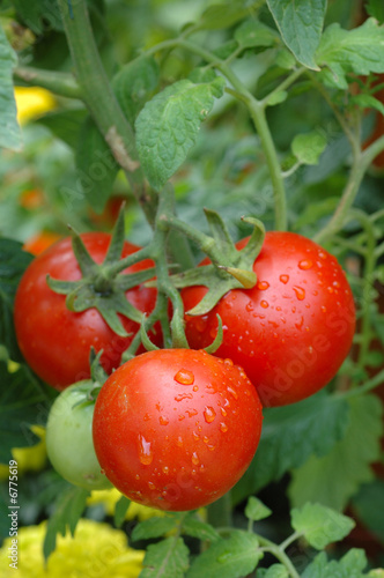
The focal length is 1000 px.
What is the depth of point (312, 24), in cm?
36.7
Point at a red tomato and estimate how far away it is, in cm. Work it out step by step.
Pixel: (283, 320)
Edges: (251, 380), (323, 249)
Apparent span = √((323 - 251)² + (380 - 249)²) = 149 px
Physical span ≈ 5.7 cm
Depth = focal length × physical span / apparent span = 1000 × 5.7 / 149 = 38.3 cm
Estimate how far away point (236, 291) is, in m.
0.377
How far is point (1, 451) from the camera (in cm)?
46.2
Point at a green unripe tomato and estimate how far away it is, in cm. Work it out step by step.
Pixel: (74, 438)
Edges: (67, 387), (82, 487)
Apparent span = √((82 - 67)² + (487 - 387)²) = 101 px
Physical span ≈ 3.9 cm
Depth = focal length × physical span / apparent span = 1000 × 3.9 / 101 = 38.6 cm
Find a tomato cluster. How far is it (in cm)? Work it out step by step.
Pixel: (184, 390)
Edges: (50, 415), (353, 316)
Apparent span = √((353 - 50)² + (415 - 316)²) = 319 px
Physical span ≈ 11.9 cm
Depth = focal length × physical span / apparent span = 1000 × 11.9 / 319 = 37.3 cm
